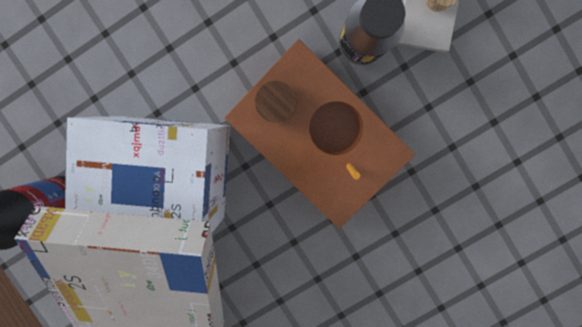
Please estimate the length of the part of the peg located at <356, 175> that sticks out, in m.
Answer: 0.057
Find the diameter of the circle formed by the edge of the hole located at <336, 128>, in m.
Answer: 0.047
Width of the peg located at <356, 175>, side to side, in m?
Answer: 0.006
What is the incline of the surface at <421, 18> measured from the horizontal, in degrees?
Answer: 0
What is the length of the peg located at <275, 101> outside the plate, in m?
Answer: 0.013
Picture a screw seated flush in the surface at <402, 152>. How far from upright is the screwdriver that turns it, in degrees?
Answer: 0
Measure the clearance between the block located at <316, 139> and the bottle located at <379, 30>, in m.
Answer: 0.022
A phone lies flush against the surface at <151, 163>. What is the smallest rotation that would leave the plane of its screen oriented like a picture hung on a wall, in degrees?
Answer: 90
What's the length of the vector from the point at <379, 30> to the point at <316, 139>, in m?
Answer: 0.137
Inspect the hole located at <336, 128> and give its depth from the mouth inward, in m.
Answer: 0.028
